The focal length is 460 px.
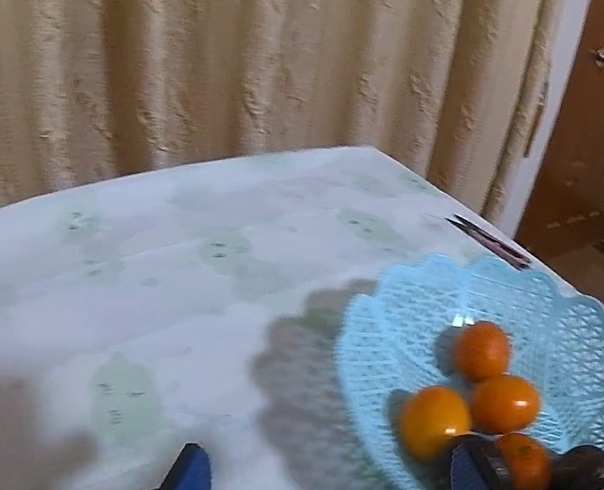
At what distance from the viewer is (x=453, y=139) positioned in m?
0.922

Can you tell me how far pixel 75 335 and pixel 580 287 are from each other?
2.039 m

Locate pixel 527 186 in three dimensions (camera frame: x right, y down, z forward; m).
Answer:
(0.759, -0.228, 1.429)

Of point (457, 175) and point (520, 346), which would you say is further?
point (457, 175)

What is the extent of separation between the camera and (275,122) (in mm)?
808

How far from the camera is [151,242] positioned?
37.8cm

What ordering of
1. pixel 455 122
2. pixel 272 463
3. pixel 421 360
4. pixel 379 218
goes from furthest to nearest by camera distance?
pixel 455 122, pixel 379 218, pixel 421 360, pixel 272 463

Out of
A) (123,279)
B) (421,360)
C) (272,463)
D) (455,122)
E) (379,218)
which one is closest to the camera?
(272,463)

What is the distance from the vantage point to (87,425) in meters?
0.225

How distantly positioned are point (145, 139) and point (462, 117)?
62.7 cm

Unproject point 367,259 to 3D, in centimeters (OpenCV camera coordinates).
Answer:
(5.5, 1.1, 38.3)

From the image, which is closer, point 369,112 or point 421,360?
point 421,360

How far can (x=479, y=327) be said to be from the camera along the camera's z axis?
26.6 centimetres

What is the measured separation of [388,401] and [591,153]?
1.805 metres

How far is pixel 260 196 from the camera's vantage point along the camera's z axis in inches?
17.98

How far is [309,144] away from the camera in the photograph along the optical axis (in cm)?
86.7

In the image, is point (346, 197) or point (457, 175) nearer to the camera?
point (346, 197)

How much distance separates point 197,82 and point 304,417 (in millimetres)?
585

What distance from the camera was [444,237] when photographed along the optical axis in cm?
43.2

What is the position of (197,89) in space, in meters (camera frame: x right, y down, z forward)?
(-0.164, -0.250, 0.684)

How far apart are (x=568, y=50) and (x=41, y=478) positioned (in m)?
1.539

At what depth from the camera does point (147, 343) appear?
282mm

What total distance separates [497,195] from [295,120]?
1.720 ft
